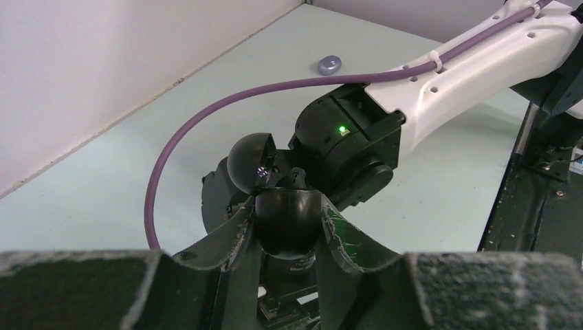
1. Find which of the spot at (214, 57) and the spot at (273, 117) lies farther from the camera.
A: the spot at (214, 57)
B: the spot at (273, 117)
A
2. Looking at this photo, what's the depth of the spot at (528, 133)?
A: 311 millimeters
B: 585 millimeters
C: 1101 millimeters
B
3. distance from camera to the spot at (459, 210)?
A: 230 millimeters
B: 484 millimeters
B
